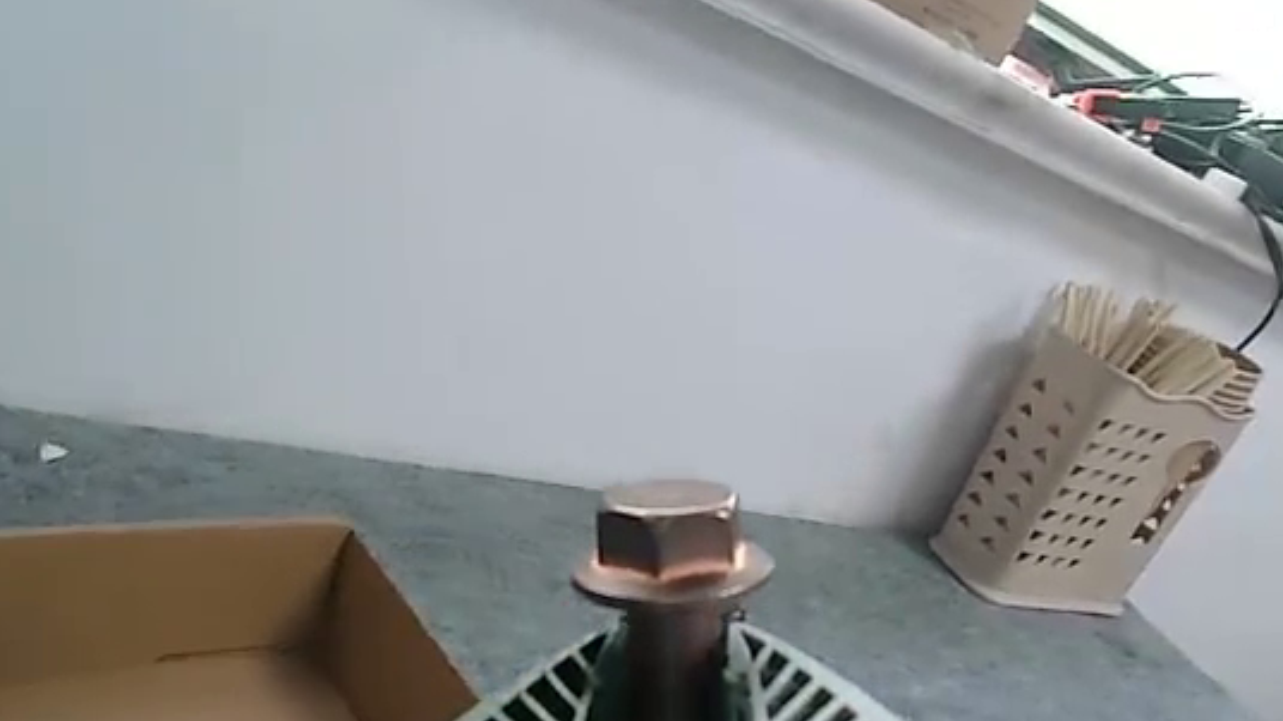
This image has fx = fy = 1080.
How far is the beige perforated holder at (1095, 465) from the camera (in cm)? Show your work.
Actual span ≈ 14.9 cm
Edges: (1023, 604), (1142, 383)
Apparent span = √((1142 - 1023)² + (604 - 383)²) = 251 px
Depth = focal length · actual span / apparent span = 1080 · 14.9 / 251 = 64.1 cm
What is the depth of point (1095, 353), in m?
0.62
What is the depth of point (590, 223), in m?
0.48
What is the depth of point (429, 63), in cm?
41.8
